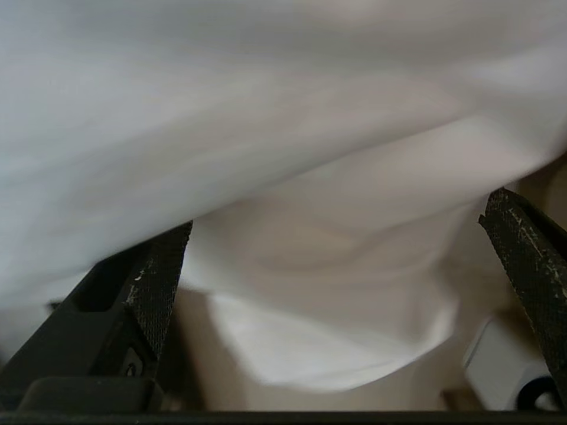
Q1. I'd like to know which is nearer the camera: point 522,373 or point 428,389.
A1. point 522,373

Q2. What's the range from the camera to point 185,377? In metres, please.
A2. ~0.659 metres

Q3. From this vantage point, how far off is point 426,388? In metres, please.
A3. ~0.646 metres

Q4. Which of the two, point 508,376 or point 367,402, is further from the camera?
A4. point 367,402

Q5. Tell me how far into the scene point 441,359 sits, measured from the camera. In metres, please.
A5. ~0.643 metres

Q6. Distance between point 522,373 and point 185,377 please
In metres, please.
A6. ~0.515 metres

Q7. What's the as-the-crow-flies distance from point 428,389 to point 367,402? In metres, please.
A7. ~0.111 metres

